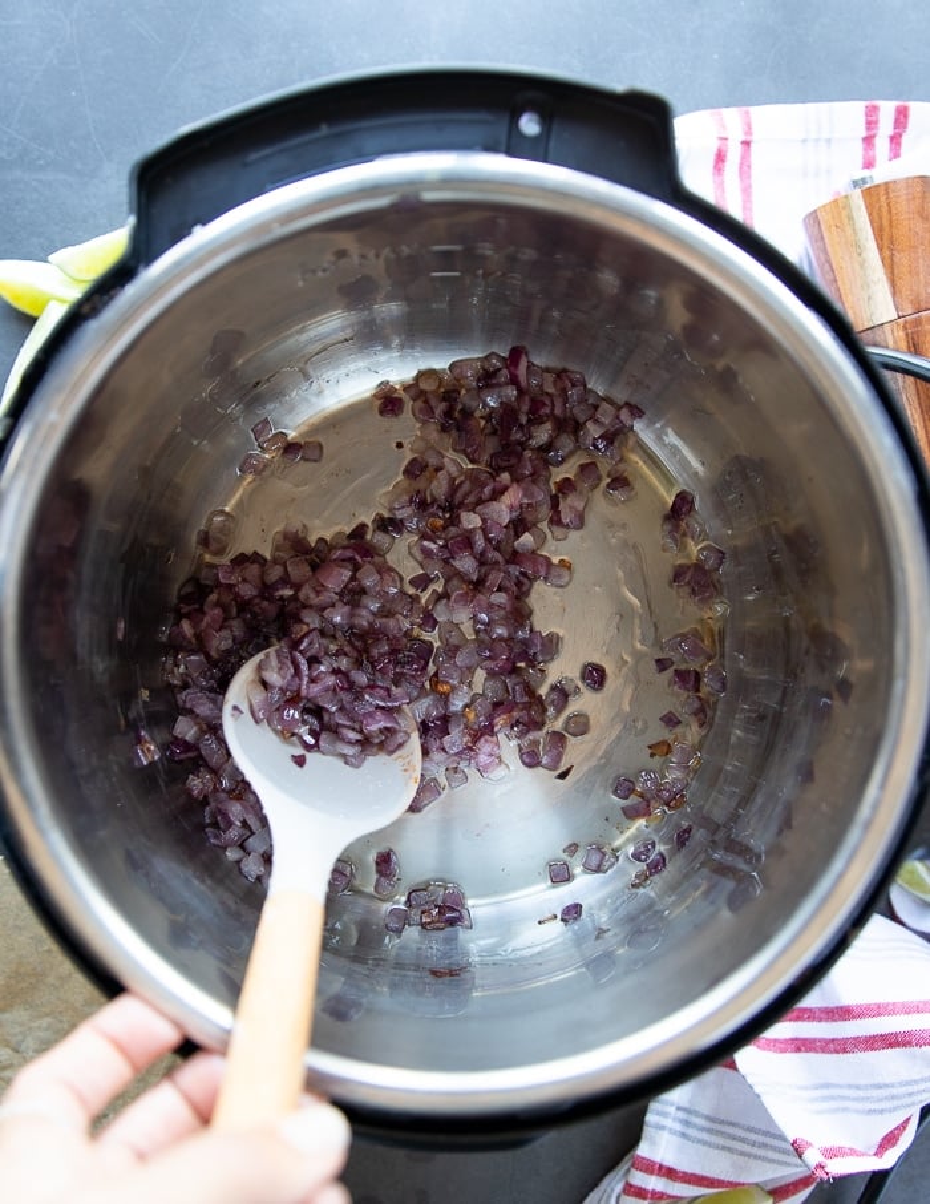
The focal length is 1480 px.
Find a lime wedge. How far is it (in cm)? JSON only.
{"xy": [92, 255], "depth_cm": 53.4}
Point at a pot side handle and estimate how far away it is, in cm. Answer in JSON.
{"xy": [397, 129], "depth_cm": 39.8}
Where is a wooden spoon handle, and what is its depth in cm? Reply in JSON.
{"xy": [274, 1013], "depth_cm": 37.9}
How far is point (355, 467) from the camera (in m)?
0.545
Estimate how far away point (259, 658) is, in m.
0.505
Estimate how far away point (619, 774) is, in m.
0.545
